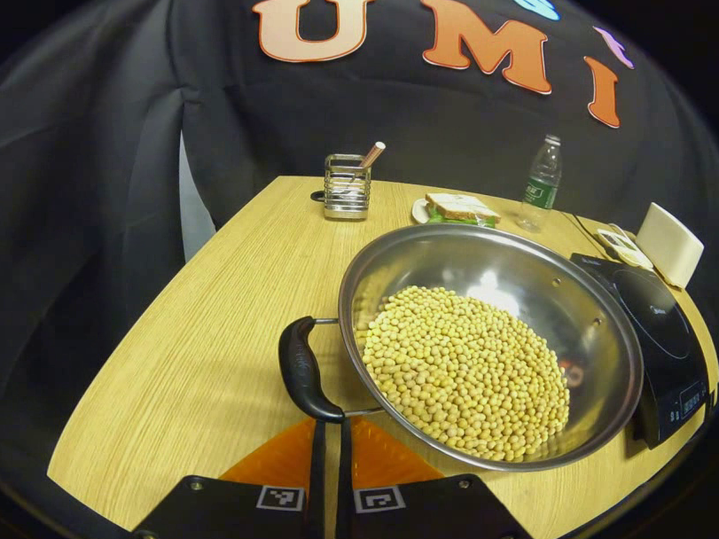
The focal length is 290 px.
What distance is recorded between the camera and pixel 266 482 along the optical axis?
71mm

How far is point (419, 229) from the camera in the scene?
0.288 meters

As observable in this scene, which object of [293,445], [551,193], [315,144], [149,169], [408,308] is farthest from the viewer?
[315,144]

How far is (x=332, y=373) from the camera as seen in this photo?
0.650ft

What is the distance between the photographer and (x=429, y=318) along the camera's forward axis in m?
0.252

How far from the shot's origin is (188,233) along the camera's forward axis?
742 millimetres

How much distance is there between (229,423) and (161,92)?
2.705ft

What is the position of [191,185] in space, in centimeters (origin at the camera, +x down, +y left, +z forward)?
(-28.9, 48.3, 69.5)

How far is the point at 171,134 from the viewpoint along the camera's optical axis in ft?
1.763

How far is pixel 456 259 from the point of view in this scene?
11.75 inches

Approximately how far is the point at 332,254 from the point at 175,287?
0.185 m

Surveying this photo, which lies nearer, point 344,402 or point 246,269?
point 344,402

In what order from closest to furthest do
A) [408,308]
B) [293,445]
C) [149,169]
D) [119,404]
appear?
1. [293,445]
2. [119,404]
3. [408,308]
4. [149,169]

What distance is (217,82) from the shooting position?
55.2 cm

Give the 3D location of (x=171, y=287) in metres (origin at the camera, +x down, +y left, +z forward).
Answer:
(0.020, 0.197, 0.251)

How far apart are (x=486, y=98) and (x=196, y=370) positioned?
0.785m

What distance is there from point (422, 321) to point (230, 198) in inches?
29.83

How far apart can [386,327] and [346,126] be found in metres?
0.618

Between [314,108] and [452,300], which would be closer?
[452,300]

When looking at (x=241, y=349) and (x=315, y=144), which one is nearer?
(x=241, y=349)

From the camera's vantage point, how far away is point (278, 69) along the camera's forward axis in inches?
21.09

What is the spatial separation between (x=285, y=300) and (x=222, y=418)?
0.456 feet

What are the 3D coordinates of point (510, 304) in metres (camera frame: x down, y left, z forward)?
(0.041, -0.167, 0.278)
